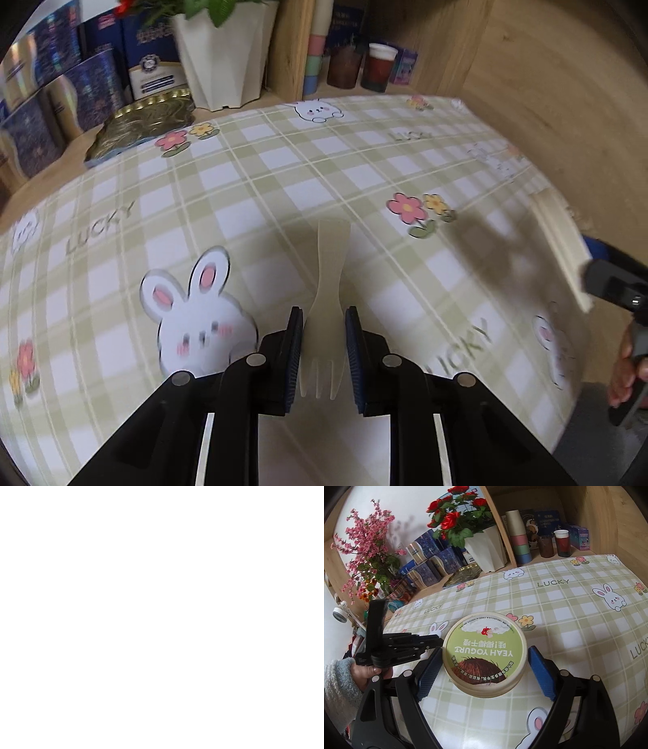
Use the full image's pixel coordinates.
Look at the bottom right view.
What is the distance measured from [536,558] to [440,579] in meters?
0.594

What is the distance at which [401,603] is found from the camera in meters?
0.711

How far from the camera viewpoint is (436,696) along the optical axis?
190mm

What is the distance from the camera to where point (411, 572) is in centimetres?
71.2

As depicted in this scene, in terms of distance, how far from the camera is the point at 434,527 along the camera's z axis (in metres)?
0.391

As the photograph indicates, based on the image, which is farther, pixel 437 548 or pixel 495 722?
pixel 437 548

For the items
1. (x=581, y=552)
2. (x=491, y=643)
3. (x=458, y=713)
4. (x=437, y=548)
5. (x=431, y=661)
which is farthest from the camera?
(x=437, y=548)

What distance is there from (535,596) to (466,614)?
0.185m

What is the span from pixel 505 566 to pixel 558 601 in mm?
334

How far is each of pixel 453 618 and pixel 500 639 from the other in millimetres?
249

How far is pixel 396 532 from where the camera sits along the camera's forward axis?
0.650 metres

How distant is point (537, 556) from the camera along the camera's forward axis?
0.492 m

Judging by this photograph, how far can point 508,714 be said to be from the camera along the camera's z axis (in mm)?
134

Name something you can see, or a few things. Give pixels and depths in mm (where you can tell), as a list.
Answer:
- white flower pot (486, 551): 444 mm
- round yogurt tub (486, 647): 111 mm
- fuzzy sleeve (338, 686)

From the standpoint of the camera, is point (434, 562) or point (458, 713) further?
point (434, 562)

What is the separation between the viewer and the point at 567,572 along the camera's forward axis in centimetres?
29.8

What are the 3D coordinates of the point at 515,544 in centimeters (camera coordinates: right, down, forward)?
(11.7, -28.0, 42.3)

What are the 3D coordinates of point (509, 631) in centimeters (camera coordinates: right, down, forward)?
(2.2, 1.5, 12.0)
